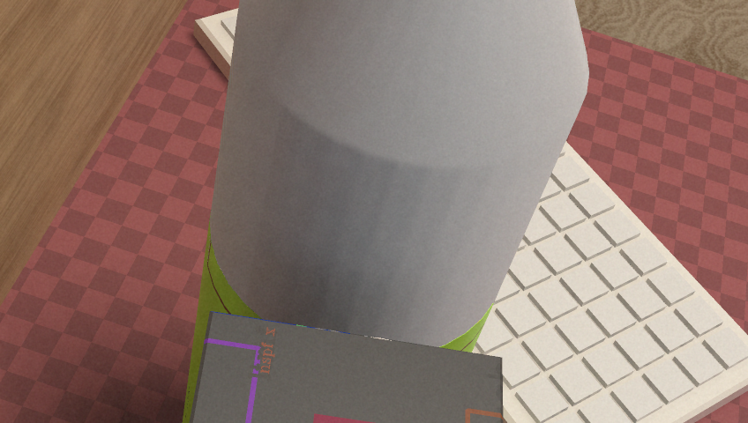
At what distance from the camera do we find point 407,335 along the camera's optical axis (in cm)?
31.9

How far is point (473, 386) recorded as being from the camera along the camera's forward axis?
0.275 metres

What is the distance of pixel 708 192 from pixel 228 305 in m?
0.356

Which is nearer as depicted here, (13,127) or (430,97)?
(430,97)

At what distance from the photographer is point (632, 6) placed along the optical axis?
956 mm

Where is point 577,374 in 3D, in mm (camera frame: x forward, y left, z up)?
(507, -86, -69)

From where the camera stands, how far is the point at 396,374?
0.897 feet

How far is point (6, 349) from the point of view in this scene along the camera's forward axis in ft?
1.583

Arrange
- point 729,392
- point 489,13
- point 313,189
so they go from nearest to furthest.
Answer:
point 489,13 < point 313,189 < point 729,392

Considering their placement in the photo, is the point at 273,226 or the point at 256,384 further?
the point at 273,226

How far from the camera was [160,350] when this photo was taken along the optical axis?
49.6 centimetres

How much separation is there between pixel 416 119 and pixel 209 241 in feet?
0.338

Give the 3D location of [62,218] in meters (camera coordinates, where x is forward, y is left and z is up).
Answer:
(0.530, 0.138, -0.003)

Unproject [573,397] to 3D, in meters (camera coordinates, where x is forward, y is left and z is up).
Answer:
(0.499, -0.083, -0.077)

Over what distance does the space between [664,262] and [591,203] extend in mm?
45

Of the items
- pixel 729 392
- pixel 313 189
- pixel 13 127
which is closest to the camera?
pixel 313 189

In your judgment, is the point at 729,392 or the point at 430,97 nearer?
the point at 430,97

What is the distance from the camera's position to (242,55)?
0.926 ft

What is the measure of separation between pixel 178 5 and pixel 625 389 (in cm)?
30.1

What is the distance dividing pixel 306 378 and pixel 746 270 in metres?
0.376

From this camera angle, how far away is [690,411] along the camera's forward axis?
50.9 centimetres

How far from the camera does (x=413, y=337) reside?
321mm

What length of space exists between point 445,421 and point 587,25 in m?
0.756
